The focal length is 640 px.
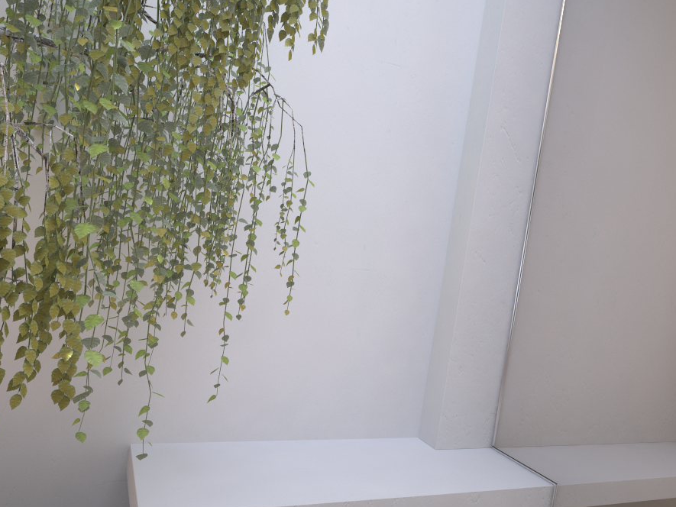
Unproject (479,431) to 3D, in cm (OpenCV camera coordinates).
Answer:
(63, 81, 282)

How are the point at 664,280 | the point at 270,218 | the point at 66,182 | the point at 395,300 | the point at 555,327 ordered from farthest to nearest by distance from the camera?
the point at 395,300 > the point at 270,218 > the point at 555,327 > the point at 664,280 > the point at 66,182

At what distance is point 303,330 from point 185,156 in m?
1.35

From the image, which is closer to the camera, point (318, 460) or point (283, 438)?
point (318, 460)

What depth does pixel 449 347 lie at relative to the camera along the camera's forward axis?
277 cm

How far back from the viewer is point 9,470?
2482mm

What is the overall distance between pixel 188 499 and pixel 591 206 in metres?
1.73

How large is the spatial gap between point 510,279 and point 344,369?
0.83 m

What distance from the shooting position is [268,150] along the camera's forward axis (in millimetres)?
2683

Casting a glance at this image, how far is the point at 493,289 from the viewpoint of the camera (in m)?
2.81

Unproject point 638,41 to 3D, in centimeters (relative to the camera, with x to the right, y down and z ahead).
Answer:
(110, -81, 230)

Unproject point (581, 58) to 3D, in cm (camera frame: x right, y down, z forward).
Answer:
(100, -84, 263)

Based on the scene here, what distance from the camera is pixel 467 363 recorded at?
110 inches

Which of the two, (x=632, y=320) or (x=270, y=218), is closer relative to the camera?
(x=632, y=320)

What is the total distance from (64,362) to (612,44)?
219 centimetres

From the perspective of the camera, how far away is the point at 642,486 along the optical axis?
6.35 feet

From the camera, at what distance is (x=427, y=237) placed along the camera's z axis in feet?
9.52

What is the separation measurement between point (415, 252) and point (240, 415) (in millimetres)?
980

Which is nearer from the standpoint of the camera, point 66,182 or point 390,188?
point 66,182

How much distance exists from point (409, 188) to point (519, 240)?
545 mm

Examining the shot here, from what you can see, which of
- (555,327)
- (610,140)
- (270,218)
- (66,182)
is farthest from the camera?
(270,218)

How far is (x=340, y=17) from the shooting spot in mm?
2740

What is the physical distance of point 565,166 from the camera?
2627 mm
